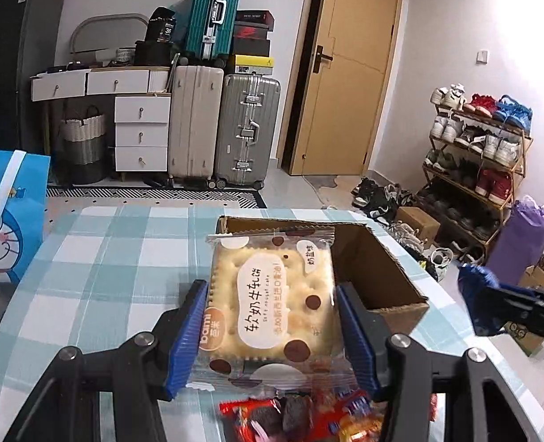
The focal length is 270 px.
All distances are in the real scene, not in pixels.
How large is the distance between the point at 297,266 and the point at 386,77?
2.637m

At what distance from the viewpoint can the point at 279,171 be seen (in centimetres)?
226.0

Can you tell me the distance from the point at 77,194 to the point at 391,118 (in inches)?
103.92

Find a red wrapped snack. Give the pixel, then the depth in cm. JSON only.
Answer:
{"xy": [277, 431], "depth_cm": 19.0}

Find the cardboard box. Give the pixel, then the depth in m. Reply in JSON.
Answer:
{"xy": [374, 274], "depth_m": 0.331}

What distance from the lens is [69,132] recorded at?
4.298ft

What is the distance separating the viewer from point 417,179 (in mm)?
2027

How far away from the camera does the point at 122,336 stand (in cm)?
27.3

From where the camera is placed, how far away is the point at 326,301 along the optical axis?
0.113 meters

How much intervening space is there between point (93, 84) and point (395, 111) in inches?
96.00

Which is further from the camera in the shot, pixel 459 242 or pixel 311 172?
pixel 311 172

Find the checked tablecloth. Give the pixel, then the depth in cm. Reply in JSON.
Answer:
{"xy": [104, 257], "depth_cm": 38.5}

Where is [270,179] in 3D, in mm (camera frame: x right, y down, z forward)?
(-12, -321, 2077)

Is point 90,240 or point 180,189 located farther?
point 180,189

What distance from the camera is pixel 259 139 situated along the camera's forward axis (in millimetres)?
1681

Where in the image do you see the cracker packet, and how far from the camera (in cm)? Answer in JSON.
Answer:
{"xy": [272, 297], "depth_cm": 11.3}

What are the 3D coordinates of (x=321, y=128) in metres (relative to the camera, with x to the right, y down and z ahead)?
(0.401, -0.753, 2.125)

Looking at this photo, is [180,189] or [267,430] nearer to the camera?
[267,430]

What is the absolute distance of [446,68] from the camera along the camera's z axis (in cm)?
156.1

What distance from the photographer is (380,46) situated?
1931mm

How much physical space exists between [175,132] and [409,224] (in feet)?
4.980
